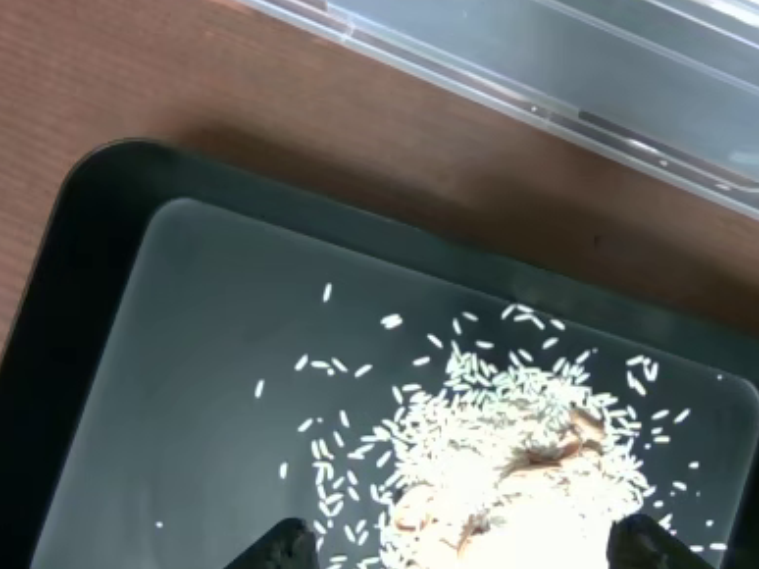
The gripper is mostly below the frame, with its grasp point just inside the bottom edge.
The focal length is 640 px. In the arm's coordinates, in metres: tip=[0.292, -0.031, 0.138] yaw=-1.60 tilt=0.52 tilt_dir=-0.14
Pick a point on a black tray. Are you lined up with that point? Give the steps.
Black tray: pixel (42, 562)
Where the gripper would land: (429, 440)
Offset right in the image ≈ -0.142 m
Offset up in the image ≈ -0.047 m
Image right, in the arm's axes = (cos(yaw), sin(yaw)) = (cos(-1.60), sin(-1.60)) = (-0.029, -1.000)
Image up, in the arm's axes = (-sin(yaw), cos(yaw)) = (1.000, -0.029)
Move = offset right × image right + offset up × image up = -0.142 × (-0.029, -1.000) + (-0.047) × (1.000, -0.029) = (-0.043, 0.143) m
New position = tip + move = (0.292, -0.031) + (-0.043, 0.143) = (0.249, 0.112) m
Length of the move = √((-0.043)² + 0.143²) = 0.149 m
Lined up (within 0.02 m)? 0.149 ≥ 0.02, so no
